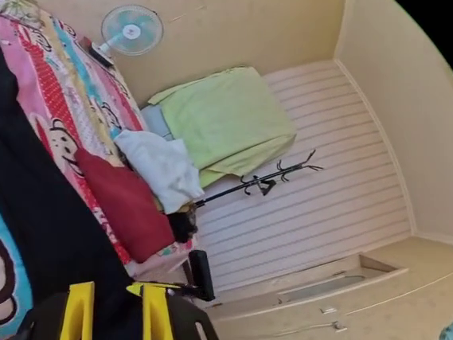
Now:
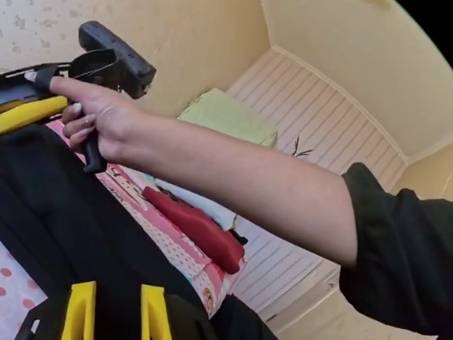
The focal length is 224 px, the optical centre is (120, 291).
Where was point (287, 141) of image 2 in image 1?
[302, 148]
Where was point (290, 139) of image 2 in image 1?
[306, 148]
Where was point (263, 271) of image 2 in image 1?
[226, 259]
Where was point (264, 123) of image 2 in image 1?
[286, 120]
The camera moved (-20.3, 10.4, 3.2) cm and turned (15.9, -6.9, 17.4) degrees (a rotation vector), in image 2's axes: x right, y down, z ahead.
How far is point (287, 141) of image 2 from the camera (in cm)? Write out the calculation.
Same point in image 1: (302, 148)
Lens distortion: too large to triangulate
Depth ≈ 153.9 cm
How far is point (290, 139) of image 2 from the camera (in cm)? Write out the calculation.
Same point in image 1: (306, 148)
Lens distortion: too large to triangulate
Depth ≈ 151.7 cm
